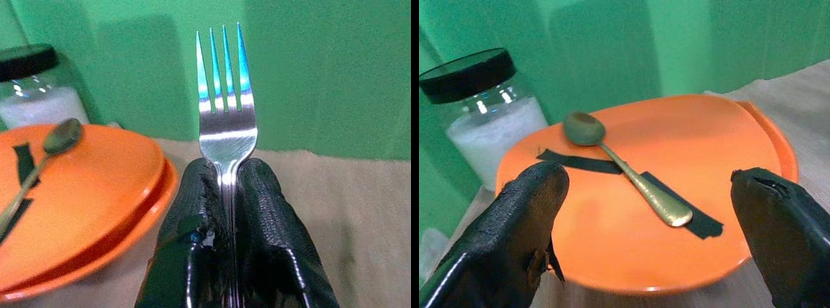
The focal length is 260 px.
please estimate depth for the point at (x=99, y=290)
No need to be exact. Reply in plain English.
The camera depth at the point at (x=99, y=290) is 21 cm.

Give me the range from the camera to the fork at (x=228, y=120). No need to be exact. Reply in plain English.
In this image, the depth of the fork at (x=228, y=120) is roughly 11 cm.

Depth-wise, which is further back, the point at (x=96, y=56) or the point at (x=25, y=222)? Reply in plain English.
Checking the point at (x=96, y=56) against the point at (x=25, y=222), the farther from the camera turns out to be the point at (x=96, y=56).

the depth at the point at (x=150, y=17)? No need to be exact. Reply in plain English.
The distance from the camera to the point at (x=150, y=17) is 30 cm.

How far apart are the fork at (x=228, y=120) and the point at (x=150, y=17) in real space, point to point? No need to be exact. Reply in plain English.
A straight line from the fork at (x=228, y=120) to the point at (x=150, y=17) would be 25 cm long.

